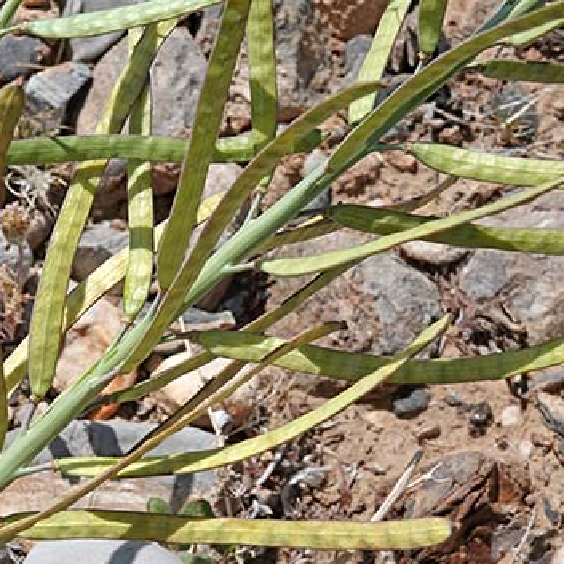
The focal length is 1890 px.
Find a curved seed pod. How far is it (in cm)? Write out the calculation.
Position in the image: (242, 531)
Opposite edges: (21, 534), (449, 534)
Apparent span = 449 - 21 = 428 px
True span ≈ 6.8 cm
Distance from the camera = focal length * true span / apparent span = 1890 * 6.8 / 428 = 30.0 cm
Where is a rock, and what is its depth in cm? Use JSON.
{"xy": [115, 489], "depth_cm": 41.8}
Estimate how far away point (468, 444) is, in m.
0.433
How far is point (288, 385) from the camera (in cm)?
44.0
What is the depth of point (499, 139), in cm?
47.3
